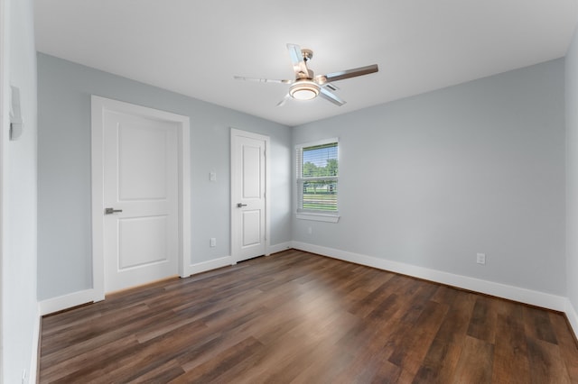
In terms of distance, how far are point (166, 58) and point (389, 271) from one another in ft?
12.6

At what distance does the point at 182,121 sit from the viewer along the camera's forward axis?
325 cm

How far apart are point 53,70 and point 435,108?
4.28 metres

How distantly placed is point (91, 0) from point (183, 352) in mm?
2606

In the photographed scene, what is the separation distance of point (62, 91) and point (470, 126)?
4.47 meters

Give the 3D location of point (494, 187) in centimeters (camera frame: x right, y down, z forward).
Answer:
(233, -6, 270)

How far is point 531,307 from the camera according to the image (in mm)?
2434

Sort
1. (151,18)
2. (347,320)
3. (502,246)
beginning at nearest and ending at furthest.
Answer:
(151,18), (347,320), (502,246)

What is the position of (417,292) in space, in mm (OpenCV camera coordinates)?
(1509, 1181, 2801)

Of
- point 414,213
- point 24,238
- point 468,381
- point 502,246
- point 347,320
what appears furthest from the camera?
point 414,213

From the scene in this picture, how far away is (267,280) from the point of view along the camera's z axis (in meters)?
3.14

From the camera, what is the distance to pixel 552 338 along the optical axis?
1943mm

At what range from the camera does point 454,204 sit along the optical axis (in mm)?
2965

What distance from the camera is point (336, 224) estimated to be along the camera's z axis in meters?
4.19

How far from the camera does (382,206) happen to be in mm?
3621

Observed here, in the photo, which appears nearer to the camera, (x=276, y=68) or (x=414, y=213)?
(x=276, y=68)

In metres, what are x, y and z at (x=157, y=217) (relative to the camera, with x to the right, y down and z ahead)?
(-1.73, 0.34, 3.15)

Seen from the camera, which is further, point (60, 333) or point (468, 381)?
point (60, 333)

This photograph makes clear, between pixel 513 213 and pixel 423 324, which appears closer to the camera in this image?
pixel 423 324

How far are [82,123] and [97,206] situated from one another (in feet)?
2.93

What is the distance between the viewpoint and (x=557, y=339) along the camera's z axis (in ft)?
6.34

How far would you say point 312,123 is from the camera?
4.52 meters

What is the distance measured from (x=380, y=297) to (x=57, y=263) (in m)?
3.35
